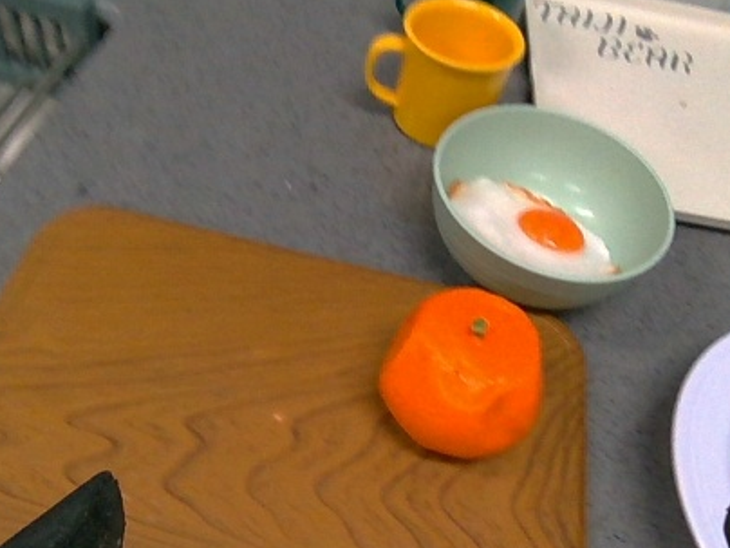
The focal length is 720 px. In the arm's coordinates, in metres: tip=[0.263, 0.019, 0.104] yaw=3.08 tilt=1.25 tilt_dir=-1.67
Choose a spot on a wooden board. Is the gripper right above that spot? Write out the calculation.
Wooden board: at (188, 451)
Where the gripper would land: below the picture
Offset right in the picture ≈ -0.057 m
Offset up in the picture ≈ 0.132 m
Picture right, in the arm's axes = (cos(yaw), sin(yaw)) = (cos(3.08), sin(3.08)) = (-0.998, 0.062)
Picture up, in the arm's axes = (-sin(yaw), cos(yaw)) = (-0.062, -0.998)
Move = offset right × picture right + offset up × picture up = -0.057 × (-0.998, 0.062) + 0.132 × (-0.062, -0.998) = (0.049, -0.135) m
New position = tip + move = (0.263, 0.019) + (0.049, -0.135) = (0.312, -0.116) m
Length of the move = √(0.049² + (-0.135)²) = 0.144 m
Lined up (within 0.02 m)? 0.144 ≥ 0.02, so no
